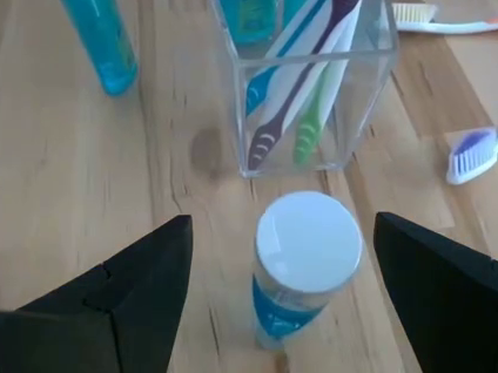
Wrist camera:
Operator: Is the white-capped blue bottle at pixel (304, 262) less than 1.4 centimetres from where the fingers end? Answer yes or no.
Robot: no
